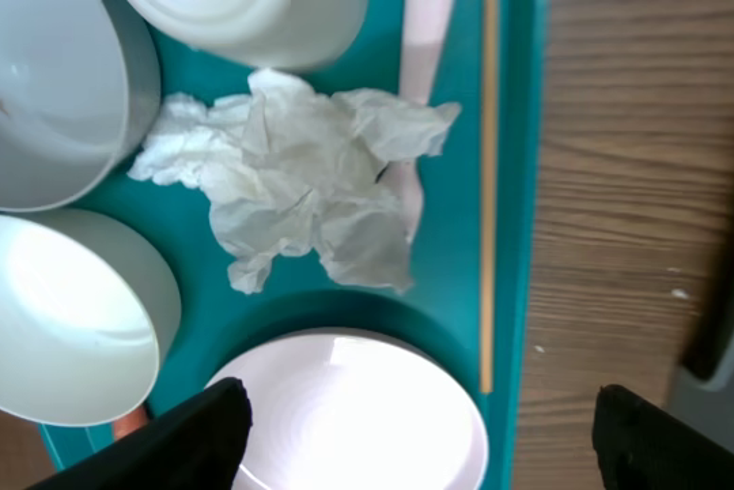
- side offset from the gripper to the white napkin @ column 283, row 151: Left by 0.06m
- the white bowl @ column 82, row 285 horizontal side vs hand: Left
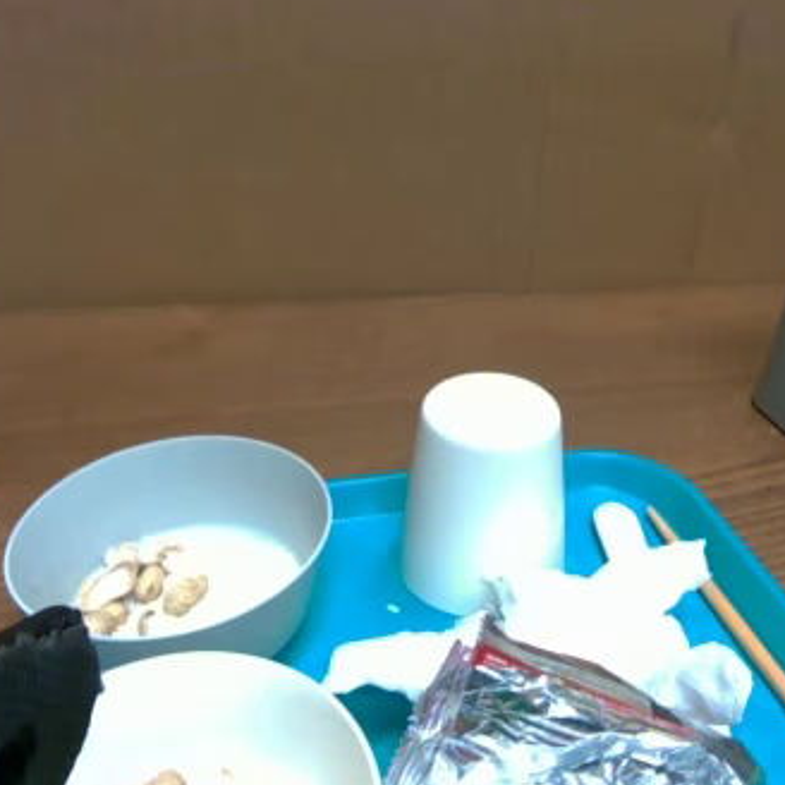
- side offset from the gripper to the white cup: Right by 0.01m
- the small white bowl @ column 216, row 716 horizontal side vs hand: Left
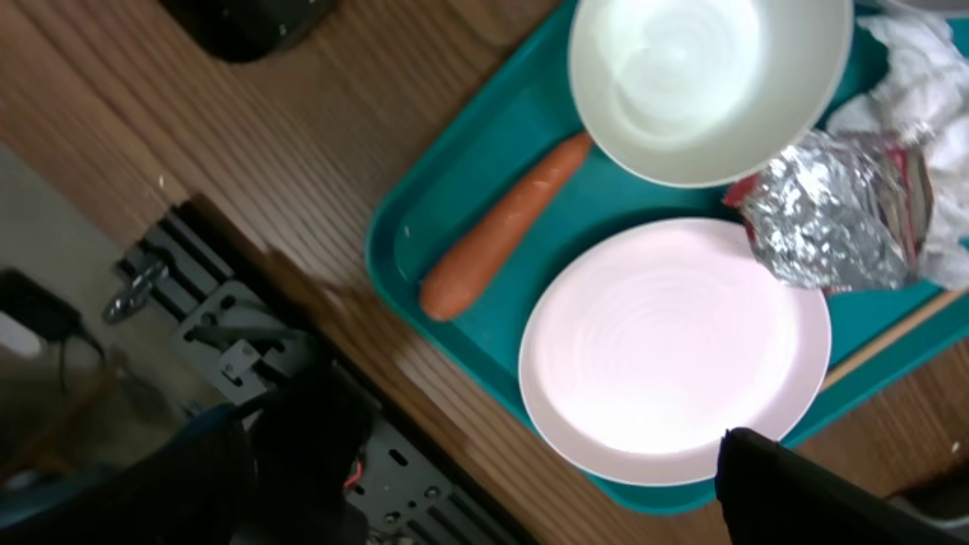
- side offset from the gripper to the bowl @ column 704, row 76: Right by 0.12m
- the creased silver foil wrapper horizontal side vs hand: Right
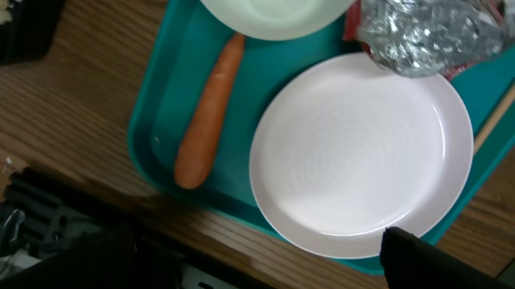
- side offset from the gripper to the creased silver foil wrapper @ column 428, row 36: Right by 0.11m
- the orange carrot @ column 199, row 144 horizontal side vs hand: Left
